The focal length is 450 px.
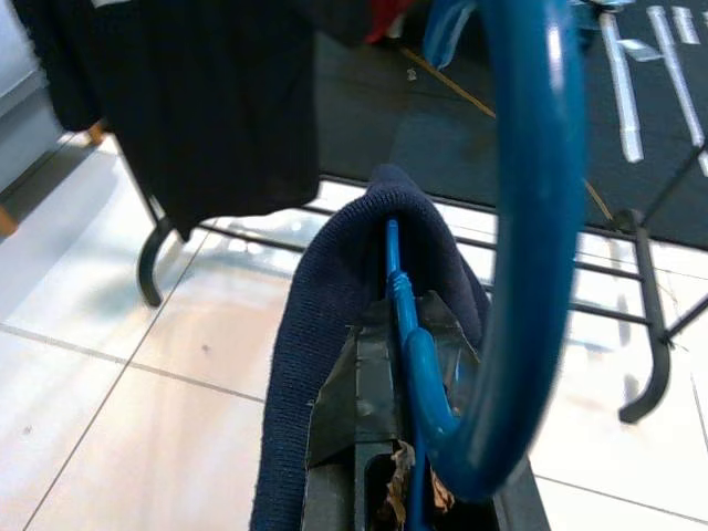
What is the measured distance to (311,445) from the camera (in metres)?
0.065

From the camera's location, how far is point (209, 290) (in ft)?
3.154

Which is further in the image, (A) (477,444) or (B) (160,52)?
(B) (160,52)

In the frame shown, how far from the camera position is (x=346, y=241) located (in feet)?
0.359

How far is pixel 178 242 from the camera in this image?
103.9 cm

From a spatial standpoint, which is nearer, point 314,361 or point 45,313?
point 314,361

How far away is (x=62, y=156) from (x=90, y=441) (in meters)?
0.814

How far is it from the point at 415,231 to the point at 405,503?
6.9cm

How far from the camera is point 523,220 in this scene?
62 millimetres

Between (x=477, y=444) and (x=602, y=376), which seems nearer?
(x=477, y=444)

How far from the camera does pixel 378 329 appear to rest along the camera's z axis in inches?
3.05

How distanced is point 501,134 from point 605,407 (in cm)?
92.4

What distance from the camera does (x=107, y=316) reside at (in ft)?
3.018

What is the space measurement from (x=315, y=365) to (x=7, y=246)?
1.217 meters

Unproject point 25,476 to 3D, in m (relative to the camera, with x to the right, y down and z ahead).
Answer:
(-0.546, 0.358, 0.744)

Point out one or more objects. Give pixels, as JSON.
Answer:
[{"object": "blue hanger", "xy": [520, 221]}]

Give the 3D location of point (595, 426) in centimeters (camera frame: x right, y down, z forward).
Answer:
(43.4, 29.8, 80.2)

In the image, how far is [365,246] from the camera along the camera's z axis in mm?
111
